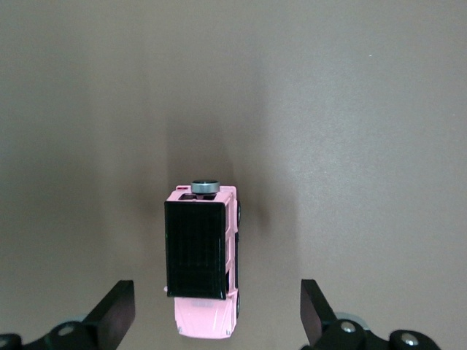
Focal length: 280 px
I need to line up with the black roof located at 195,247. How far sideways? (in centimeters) The side offset from the fingertips to the black roof located at 195,247 works out to 1.7 centimeters to the left.
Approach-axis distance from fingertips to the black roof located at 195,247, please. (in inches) Looking down the gripper's axis, the fingertips are behind the black roof located at 195,247 by 1.1 inches.
